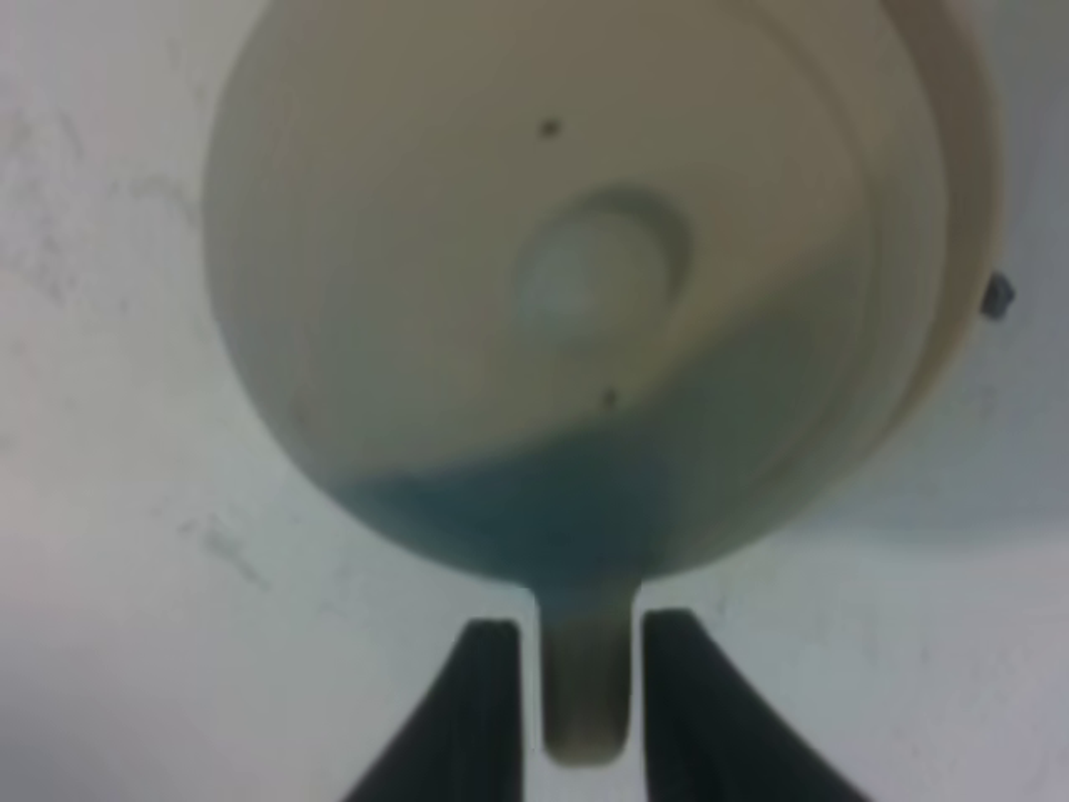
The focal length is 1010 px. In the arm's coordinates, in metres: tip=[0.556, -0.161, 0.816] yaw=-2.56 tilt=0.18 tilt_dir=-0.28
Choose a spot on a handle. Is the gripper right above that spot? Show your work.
Handle: at (588, 742)
Spot straight below the gripper: (576, 523)
Gap right in the picture ≈ 0.004 m
Gap up in the picture ≈ -0.018 m
Picture right, in the arm's axes = (cos(yaw), sin(yaw)) = (cos(-2.56), sin(-2.56)) = (-0.836, -0.549)
Picture up, in the arm's axes = (-sin(yaw), cos(yaw)) = (0.549, -0.836)
Move = gap right × picture right + gap up × picture up = 0.004 × (-0.836, -0.549) + (-0.018) × (0.549, -0.836) = (-0.013, 0.013) m
Target = tip + move = (0.556, -0.161) + (-0.013, 0.013) = (0.543, -0.148) m
Length of the move = √((-0.013)² + 0.013²) = 0.018 m
Lined up (within 0.02 m)? 0.018 < 0.02, so yes
